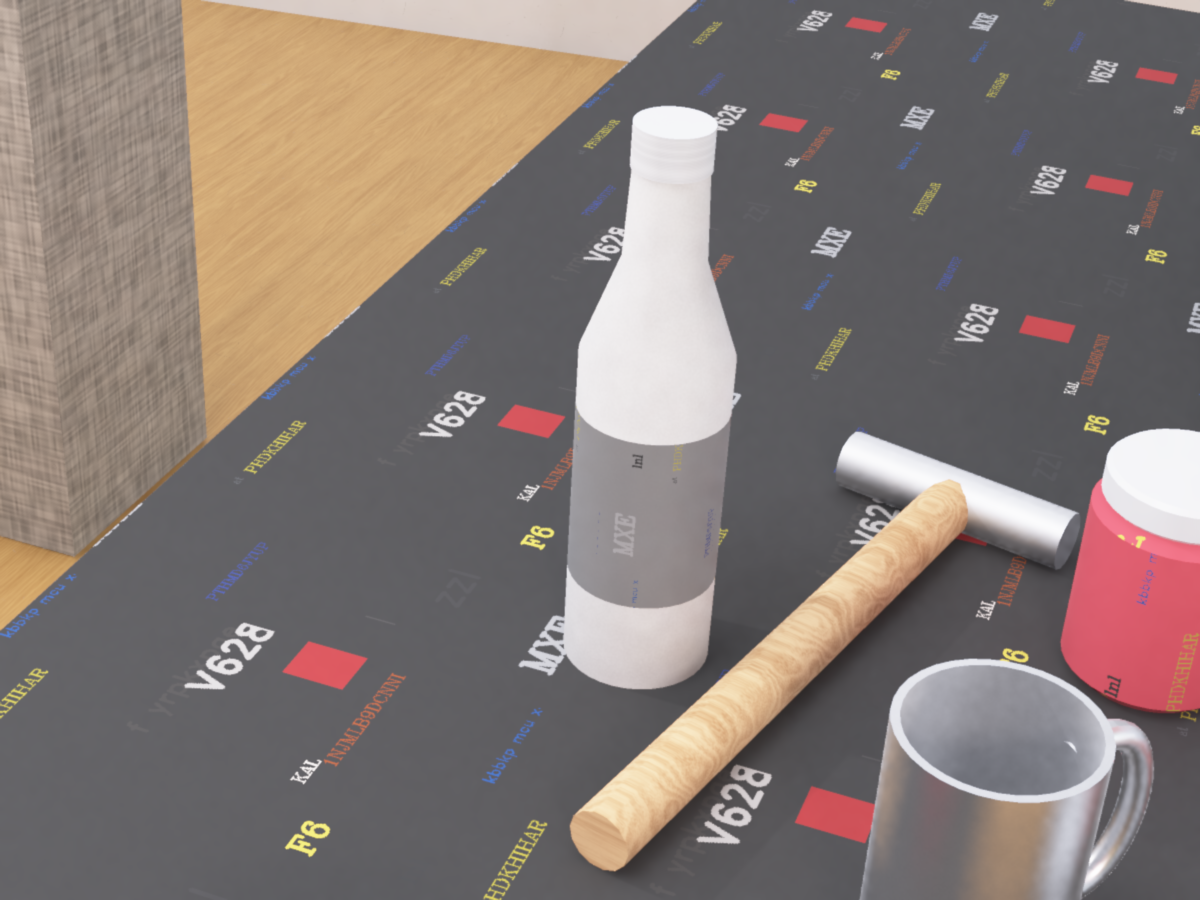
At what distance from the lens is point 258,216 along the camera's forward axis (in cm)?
262.3

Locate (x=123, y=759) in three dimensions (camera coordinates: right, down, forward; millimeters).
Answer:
(-179, 116, 759)

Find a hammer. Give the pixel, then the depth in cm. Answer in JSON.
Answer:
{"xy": [819, 631], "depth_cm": 81.1}

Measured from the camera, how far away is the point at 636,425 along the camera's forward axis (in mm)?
748

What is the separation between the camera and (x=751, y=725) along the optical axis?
30.28 inches

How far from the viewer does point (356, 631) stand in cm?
83.4

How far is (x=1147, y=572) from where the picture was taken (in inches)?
30.67

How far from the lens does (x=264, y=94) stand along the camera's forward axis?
2.980 m

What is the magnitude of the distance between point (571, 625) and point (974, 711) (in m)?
0.206

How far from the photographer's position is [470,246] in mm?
1149

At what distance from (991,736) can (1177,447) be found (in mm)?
196

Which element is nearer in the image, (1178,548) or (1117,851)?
(1117,851)

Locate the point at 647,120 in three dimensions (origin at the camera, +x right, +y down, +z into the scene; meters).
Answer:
(0.017, -0.117, 0.717)

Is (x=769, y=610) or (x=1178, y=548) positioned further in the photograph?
(x=769, y=610)

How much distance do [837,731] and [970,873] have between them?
0.608 feet

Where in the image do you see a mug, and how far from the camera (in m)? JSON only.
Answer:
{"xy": [1001, 753], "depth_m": 0.668}

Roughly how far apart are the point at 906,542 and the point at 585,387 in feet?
0.614

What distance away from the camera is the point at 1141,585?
783 mm

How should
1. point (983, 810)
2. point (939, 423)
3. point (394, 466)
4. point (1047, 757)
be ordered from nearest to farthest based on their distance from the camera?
1. point (983, 810)
2. point (1047, 757)
3. point (394, 466)
4. point (939, 423)
